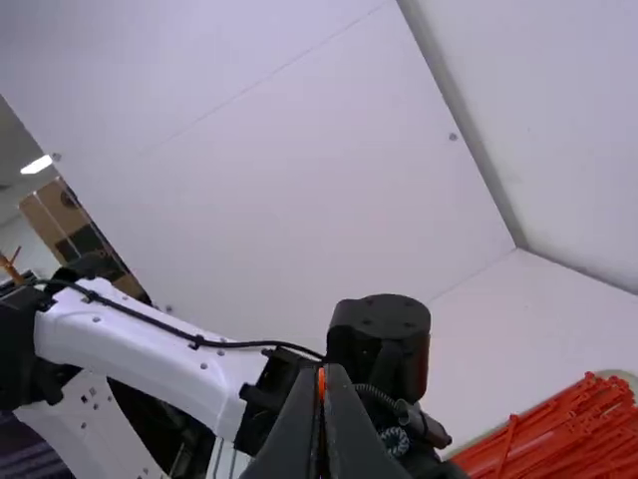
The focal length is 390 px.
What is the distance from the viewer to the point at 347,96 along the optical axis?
2.691 ft

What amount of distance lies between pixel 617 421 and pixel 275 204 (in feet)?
2.183

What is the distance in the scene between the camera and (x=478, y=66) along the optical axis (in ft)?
2.408

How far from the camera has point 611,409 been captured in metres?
0.460

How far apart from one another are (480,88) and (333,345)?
69.2 centimetres

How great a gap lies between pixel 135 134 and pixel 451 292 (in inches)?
30.34

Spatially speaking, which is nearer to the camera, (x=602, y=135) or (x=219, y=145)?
(x=602, y=135)

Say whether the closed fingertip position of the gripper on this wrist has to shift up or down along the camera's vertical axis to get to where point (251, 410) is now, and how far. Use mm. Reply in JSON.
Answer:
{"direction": "down", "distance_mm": 88}

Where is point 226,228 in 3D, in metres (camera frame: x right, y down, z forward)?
(-0.204, -0.035, 0.855)

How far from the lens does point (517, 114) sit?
2.278 feet

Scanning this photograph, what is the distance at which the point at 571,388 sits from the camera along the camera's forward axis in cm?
50.4

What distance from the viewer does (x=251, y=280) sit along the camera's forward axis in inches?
34.70

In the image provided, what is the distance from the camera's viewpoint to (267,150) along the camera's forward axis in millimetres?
829

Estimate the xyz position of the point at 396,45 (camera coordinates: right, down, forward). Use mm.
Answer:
(158, -412, 807)

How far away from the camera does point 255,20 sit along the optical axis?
2.544 ft

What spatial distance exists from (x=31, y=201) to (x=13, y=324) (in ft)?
9.110

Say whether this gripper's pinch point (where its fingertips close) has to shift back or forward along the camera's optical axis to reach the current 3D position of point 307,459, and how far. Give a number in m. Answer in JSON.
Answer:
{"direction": "back", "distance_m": 0.038}

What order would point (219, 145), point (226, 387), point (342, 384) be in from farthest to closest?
1. point (219, 145)
2. point (226, 387)
3. point (342, 384)

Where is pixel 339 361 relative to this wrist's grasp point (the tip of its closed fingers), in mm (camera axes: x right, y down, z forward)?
(13, 47, 176)

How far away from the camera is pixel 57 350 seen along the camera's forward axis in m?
0.313

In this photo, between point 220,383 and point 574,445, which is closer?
point 220,383

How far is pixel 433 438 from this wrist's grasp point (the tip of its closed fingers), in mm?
213

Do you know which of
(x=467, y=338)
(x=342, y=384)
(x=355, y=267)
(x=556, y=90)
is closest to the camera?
(x=342, y=384)

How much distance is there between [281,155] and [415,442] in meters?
0.677

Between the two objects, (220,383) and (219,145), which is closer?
(220,383)

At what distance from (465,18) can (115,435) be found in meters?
0.814

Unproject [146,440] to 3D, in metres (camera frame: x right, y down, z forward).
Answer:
(-0.924, 1.040, 2.054)
